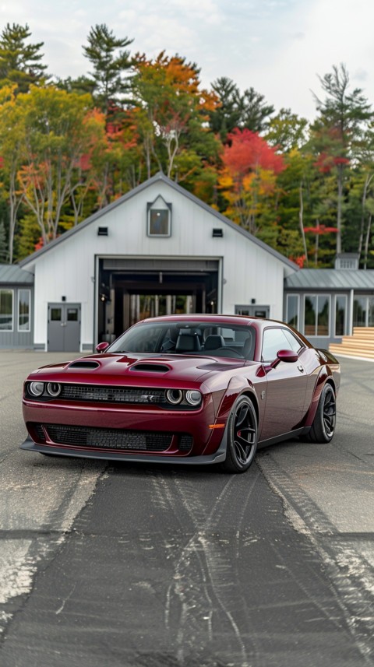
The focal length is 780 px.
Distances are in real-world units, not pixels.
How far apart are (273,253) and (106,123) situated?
1325 inches

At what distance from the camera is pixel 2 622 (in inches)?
130

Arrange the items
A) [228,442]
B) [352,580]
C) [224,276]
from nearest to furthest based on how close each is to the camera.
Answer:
[352,580], [228,442], [224,276]

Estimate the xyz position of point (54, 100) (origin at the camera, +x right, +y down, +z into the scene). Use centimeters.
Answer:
(-795, -1398, 4666)

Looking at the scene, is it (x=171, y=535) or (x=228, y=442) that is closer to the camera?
(x=171, y=535)

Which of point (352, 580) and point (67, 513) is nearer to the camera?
point (352, 580)

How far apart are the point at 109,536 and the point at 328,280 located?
36333mm

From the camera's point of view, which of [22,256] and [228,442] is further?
[22,256]

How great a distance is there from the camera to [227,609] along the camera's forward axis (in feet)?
11.4

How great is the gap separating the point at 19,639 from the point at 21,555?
1.14 metres

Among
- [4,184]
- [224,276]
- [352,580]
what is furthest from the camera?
[4,184]

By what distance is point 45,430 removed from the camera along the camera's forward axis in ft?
22.1

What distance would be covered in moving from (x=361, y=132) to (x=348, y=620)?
6307cm

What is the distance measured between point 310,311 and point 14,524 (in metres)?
35.6

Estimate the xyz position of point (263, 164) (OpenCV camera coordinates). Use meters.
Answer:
(5.82, -12.82, 59.16)

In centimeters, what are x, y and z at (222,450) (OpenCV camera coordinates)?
(29, 95, 637)

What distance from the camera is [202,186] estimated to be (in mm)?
60406

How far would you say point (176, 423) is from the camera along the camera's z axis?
617 cm

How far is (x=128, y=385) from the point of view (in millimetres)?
6312

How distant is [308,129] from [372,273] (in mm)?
27094

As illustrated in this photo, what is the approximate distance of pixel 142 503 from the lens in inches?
217

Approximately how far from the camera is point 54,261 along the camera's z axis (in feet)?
115

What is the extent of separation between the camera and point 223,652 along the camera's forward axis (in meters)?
3.04
